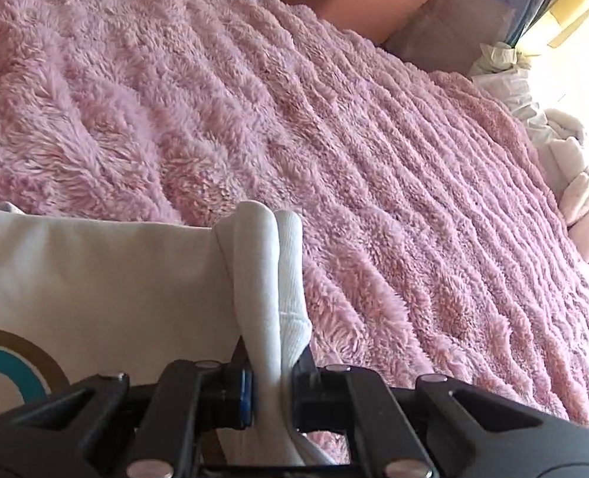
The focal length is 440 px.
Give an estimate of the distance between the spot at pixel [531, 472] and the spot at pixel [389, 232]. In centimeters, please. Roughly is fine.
38 cm

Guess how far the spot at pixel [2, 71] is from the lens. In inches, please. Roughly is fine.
11 in

